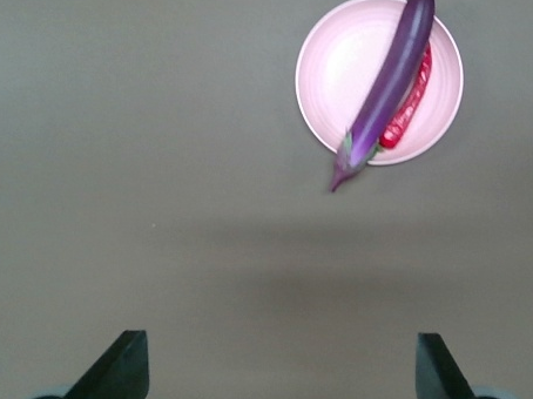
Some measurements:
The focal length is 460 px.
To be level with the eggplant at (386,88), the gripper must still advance 34.6 cm.
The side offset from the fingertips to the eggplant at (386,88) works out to 9.1 cm to the right.
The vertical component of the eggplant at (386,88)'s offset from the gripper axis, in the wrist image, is 12.2 cm up.
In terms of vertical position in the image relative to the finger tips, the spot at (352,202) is further up.
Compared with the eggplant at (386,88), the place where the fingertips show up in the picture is lower.
